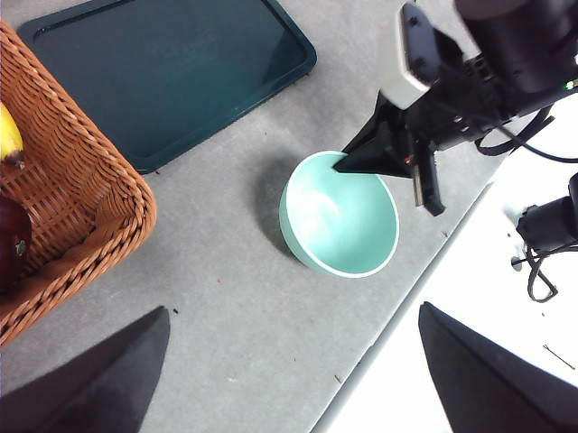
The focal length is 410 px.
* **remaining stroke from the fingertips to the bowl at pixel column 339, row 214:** 29.7 cm.
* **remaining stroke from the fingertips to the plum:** 13.8 cm.
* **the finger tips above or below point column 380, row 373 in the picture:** Above.
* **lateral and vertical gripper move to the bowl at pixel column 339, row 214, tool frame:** 4.4 cm to the right; 7.6 cm down.
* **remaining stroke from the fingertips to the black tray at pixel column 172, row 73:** 31.7 cm.
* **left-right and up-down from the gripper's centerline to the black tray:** 12.0 cm to the left; 6.2 cm up.
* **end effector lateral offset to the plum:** 18.5 cm to the left.
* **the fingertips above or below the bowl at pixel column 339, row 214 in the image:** Below.
